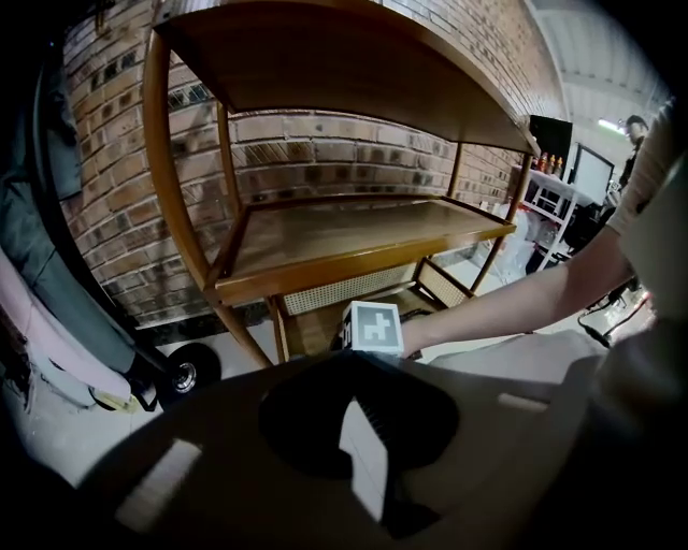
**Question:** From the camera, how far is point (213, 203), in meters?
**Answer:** 0.327 m

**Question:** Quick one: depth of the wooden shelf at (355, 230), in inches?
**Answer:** 10.0 in

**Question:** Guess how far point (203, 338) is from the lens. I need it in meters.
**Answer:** 0.521 m

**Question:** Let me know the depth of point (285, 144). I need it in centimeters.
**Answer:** 32.2 cm

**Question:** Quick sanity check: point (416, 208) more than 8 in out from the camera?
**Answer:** yes

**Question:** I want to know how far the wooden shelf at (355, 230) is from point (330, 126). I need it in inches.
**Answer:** 12.9 in

